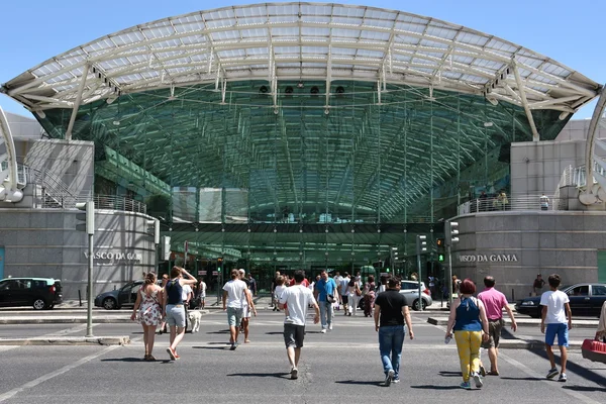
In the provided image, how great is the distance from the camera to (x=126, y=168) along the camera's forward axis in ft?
140

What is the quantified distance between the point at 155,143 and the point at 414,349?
3053 centimetres

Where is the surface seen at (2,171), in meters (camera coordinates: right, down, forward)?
(-14.22, -1.46, 36.12)

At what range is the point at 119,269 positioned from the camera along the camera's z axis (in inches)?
1535

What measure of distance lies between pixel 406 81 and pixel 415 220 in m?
7.93

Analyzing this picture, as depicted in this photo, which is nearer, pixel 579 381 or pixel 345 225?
pixel 579 381

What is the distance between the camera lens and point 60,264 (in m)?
36.6

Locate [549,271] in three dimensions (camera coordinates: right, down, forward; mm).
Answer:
(11443, 3206, 35375)

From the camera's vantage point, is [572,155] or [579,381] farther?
[572,155]

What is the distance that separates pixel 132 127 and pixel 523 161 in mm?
21739

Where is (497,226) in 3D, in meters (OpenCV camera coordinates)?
(9.36, 1.19, 36.75)

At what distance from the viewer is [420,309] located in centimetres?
3178

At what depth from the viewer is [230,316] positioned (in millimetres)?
15656

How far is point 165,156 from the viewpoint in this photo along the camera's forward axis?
1709 inches

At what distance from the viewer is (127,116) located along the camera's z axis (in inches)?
1726

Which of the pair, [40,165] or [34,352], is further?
[40,165]

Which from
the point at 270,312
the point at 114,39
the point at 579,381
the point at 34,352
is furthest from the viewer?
the point at 114,39

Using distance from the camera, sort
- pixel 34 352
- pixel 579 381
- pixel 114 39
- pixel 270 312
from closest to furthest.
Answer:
pixel 579 381 → pixel 34 352 → pixel 270 312 → pixel 114 39

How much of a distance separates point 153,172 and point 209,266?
20.4ft

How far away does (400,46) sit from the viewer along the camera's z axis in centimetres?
3819

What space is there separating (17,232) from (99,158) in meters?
7.30

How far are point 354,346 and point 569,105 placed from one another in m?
30.6

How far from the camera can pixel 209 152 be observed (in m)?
43.4
